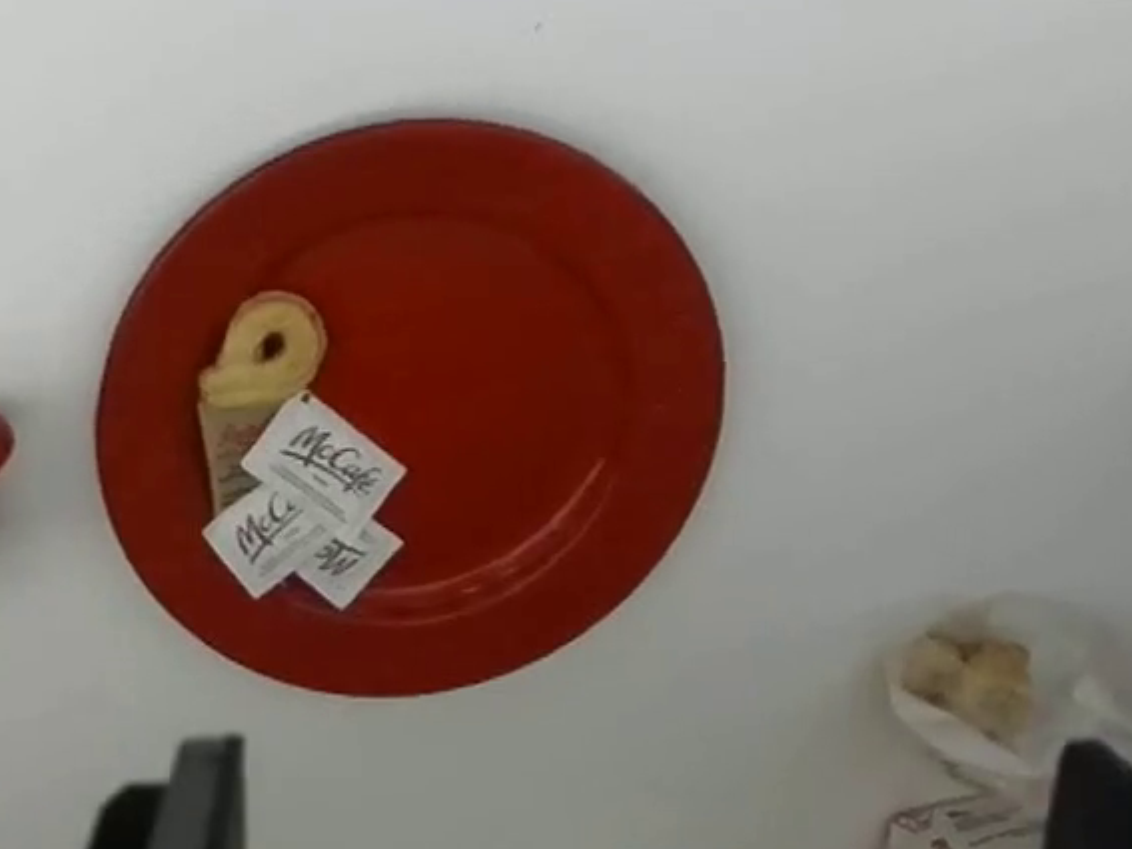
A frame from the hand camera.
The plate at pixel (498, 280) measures 25 centimetres across.
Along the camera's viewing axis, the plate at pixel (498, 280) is 57 centimetres out.
